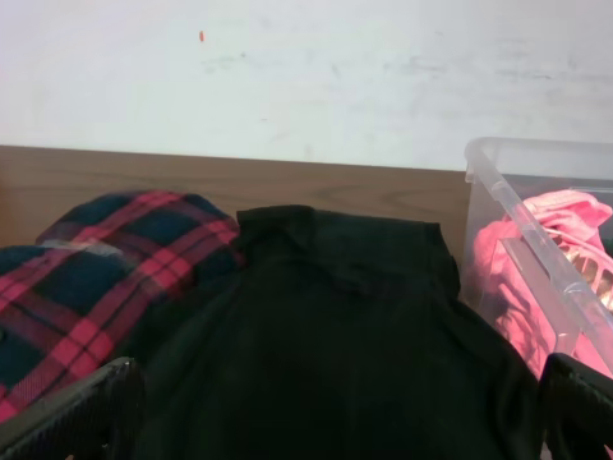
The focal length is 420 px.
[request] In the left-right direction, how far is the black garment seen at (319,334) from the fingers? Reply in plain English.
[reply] Best guess: 9 mm to the left.
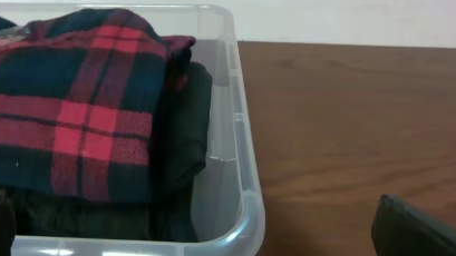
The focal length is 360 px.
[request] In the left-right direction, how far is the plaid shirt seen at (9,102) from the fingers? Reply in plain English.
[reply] Best guess: 95 mm to the left.
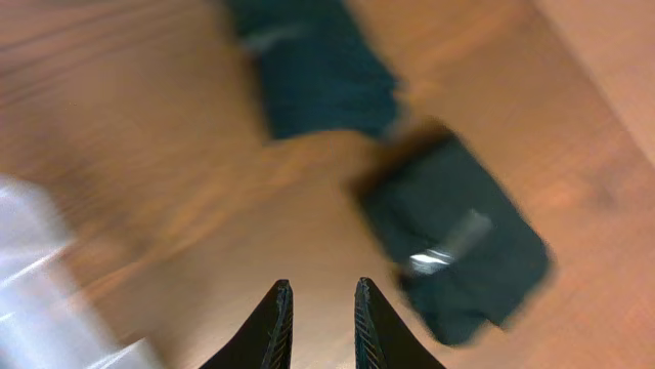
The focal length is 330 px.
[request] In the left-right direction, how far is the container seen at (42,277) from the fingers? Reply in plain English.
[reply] Best guess: 240 mm to the left.
